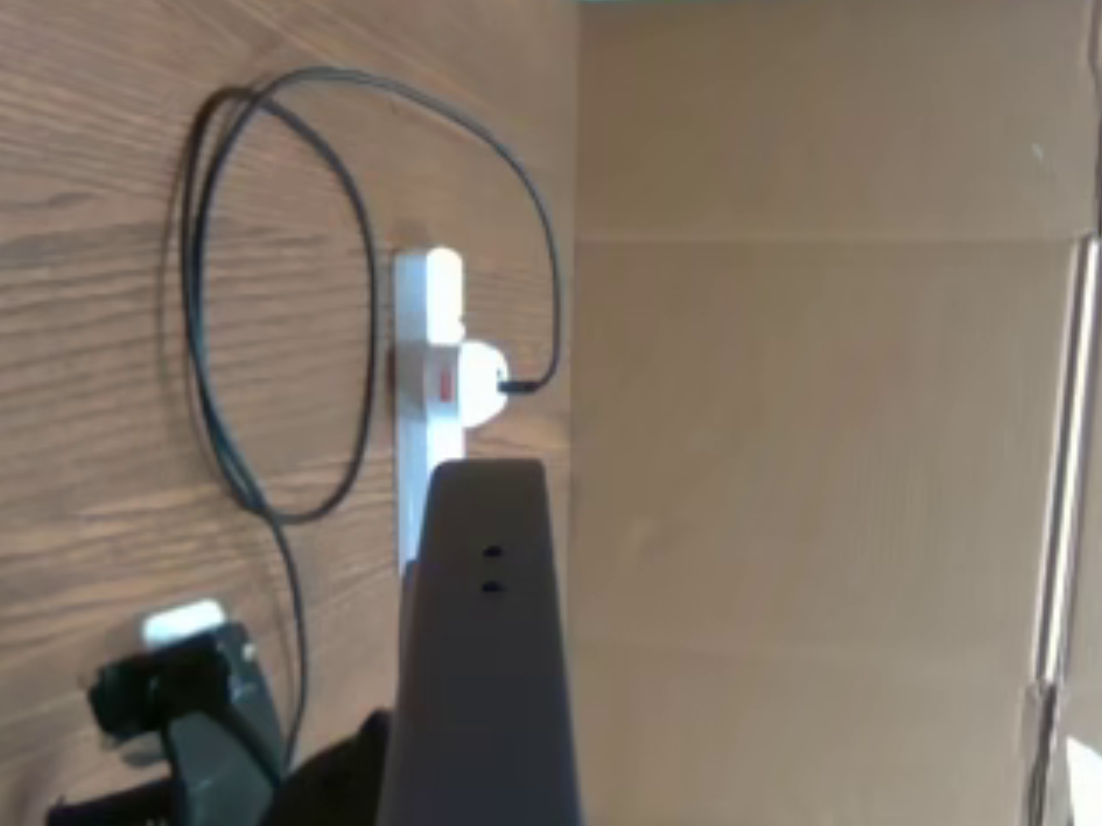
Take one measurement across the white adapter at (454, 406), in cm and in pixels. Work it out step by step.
Real size ~ 6.4 cm
Edge pixels: (395, 408), (500, 406)
Size in pixels = sqrt((500 - 395)**2 + (408 - 406)**2) = 105 px
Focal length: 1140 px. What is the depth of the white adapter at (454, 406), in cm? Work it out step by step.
Distance = focal length * real size / size in pixels = 1140 * 6.4 / 105 = 69.5 cm
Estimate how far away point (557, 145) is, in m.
0.989
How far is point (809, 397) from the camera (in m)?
1.007
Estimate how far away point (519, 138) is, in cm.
88.8
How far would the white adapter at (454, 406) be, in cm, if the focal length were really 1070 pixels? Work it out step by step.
Distance = focal length * real size / size in pixels = 1070 * 6.4 / 105 = 65.2 cm
